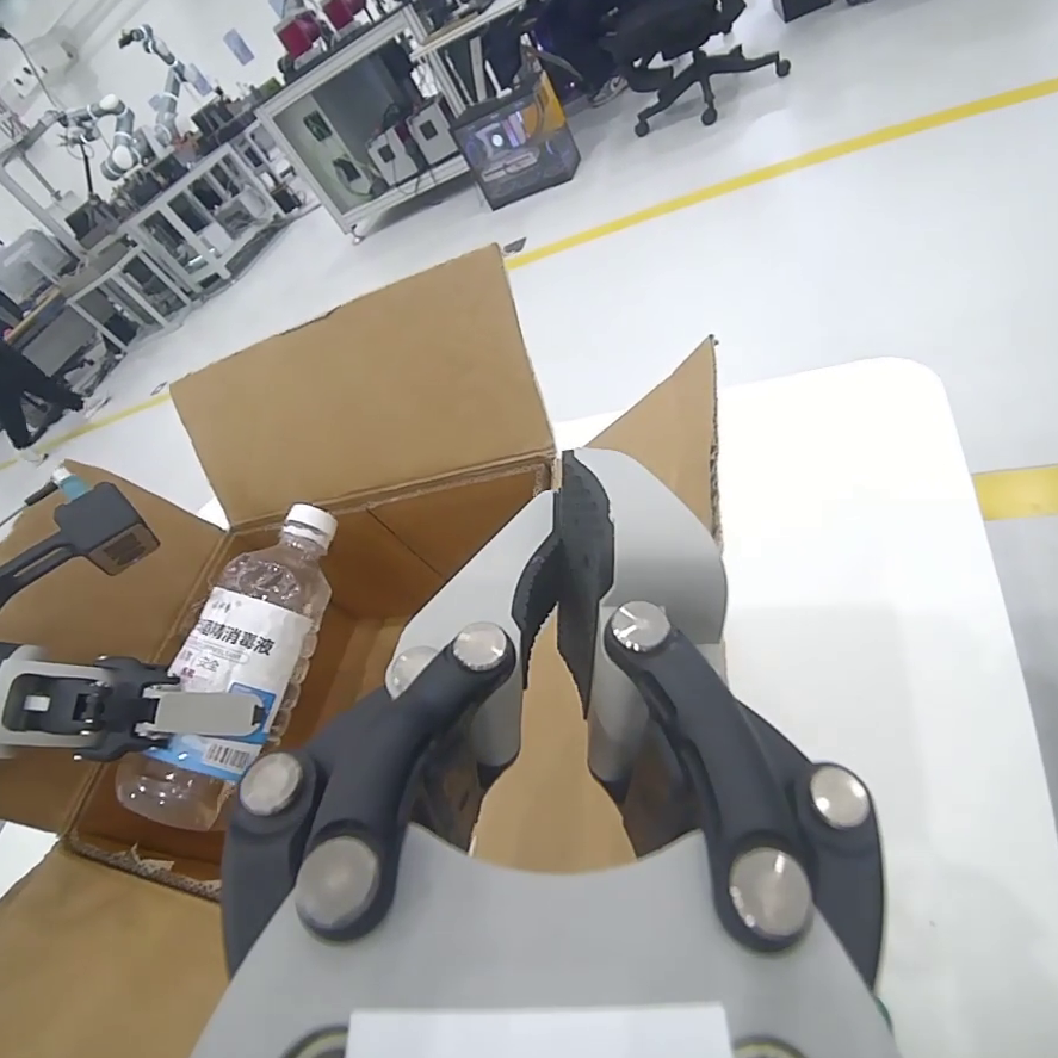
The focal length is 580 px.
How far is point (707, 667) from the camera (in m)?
0.08
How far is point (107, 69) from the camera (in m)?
4.24
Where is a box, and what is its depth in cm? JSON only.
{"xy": [401, 414], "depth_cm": 35.9}
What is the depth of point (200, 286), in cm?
430.7
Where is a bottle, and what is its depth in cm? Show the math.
Location: (252, 637)
Opposite edges: (161, 822), (325, 512)
Size in the image = sqrt((325 - 161)**2 + (822 - 512)**2) = 351 px
Actual size ~ 18.3 cm
Depth = focal length * actual size / size in the image = 580 * 18.3 / 351 = 30.2 cm
